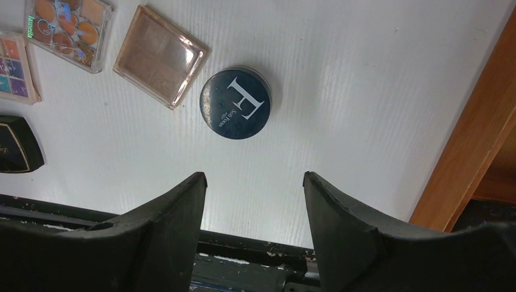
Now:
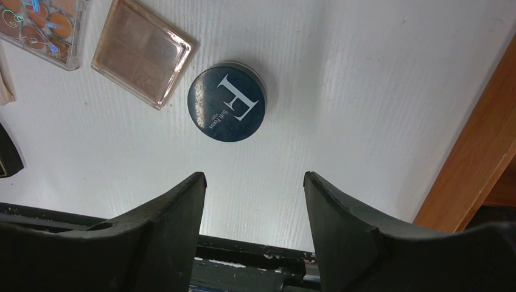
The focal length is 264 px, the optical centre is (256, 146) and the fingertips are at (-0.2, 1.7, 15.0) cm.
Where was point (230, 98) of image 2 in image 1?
[238, 98]
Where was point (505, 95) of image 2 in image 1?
[489, 97]
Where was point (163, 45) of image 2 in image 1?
[179, 51]
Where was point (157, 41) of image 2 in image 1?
[174, 47]
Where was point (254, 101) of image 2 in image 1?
[260, 102]
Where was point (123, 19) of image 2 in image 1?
[144, 28]
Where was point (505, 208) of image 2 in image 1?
[493, 202]
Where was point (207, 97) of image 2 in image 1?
[218, 97]
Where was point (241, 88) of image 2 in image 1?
[248, 89]
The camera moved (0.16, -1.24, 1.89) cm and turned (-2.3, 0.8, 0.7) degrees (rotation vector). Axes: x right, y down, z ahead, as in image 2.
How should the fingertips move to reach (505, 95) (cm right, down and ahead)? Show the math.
Match in image 1: (489, 97)
Lens distortion: small
Without the rotation = (489, 97) rotated by (2.3, -0.8, -0.7) degrees = (484, 84)
Shift in x = 484 − 505 = -21 px
Pixels from centre = 484 − 256 = 228 px
Depth = (focal length × move right − pixels from centre × move ahead) / shift = (264 × 0.16 − 228 × 1.89) / (-21) = (42.24 − 430.92) / (-21) = -388.68 / (-21) = 18.5 cm
Right of the camera ≈ 17.6 cm
Down from the camera ≈ -3.7 cm
Offset = (right, down, depth) − fingertips = (17.6, -3.7, 18.5) − (-0.2, 1.7, 15.0) = (17.8, -5.4, 3.5) cm
Would closing now pinch that exact spot? no
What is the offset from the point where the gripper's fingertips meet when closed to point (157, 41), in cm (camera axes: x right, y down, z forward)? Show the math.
Match in image 1: (174, 47)
Lens distortion: small
Without the rotation = (174, 47) rotated by (2.3, -0.8, -0.7) degrees = (167, 35)
Shift in x = 167 − 157 = 10 px
Pixels from centre = 167 − 256 = -89 px
Depth = (focal length × move right − pixels from centre × move ahead) / shift = (264 × 0.16 − (-89) × 1.89) / 10 = (42.24 − (-168.21)) / 10 = 210.45 / 10 = 21.0 cm
Right of the camera = (x − centre x) × depth / focal length = (157 − 256) × 21.0 / 264 = -7.9 cm
Down from the camera = (y − centre y) × depth / focal length = (41 − 146) × 21.0 / 264 = -8.4 cm
Offset = (right, down, depth) − fingertips = (-7.9, -8.4, 21.0) − (-0.2, 1.7, 15.0) = (-7.7, -10.1, 6.0) cm
Would closing now pinch that exact spot? no
